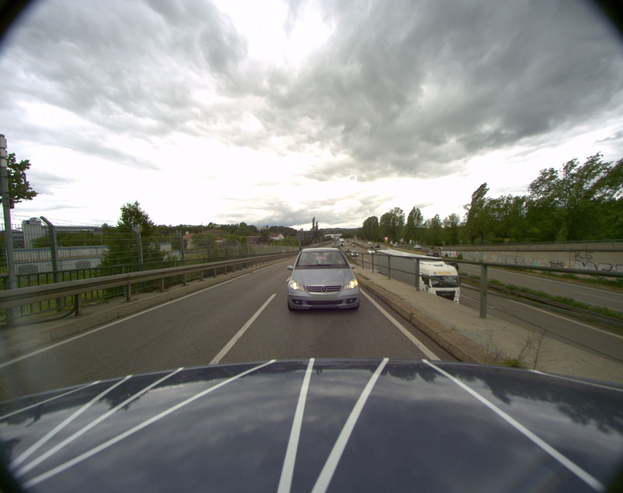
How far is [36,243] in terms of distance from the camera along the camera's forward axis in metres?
4.91

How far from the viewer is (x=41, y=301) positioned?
4204mm

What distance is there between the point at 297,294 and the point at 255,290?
433 cm

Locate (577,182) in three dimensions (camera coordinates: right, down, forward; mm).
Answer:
(50607, -12722, 41859)

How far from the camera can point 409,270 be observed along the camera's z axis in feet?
72.5

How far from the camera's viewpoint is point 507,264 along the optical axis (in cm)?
3965

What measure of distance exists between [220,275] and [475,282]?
29337 mm

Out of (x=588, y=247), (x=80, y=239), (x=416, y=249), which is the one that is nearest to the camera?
(x=80, y=239)

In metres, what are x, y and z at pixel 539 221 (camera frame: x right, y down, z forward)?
(54.38, -6.69, 52.51)

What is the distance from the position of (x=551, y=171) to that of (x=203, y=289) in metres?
65.7

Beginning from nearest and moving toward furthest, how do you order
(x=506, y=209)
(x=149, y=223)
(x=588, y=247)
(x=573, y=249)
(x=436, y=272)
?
(x=149, y=223) → (x=436, y=272) → (x=573, y=249) → (x=588, y=247) → (x=506, y=209)

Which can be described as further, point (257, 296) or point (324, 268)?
point (257, 296)

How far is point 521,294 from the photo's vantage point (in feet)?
68.5

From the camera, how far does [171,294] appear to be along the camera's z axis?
7.99 m

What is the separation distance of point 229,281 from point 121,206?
20.1ft

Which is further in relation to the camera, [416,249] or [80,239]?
[416,249]

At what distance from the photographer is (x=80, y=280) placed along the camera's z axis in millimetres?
5588

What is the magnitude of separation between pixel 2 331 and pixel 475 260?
60.5 m

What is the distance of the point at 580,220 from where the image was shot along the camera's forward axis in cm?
4199

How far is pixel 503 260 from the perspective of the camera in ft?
134

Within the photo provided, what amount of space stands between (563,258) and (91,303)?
157 feet

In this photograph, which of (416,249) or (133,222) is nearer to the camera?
(133,222)

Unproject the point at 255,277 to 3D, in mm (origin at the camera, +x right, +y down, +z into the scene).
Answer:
(-3498, 1726, 13296)
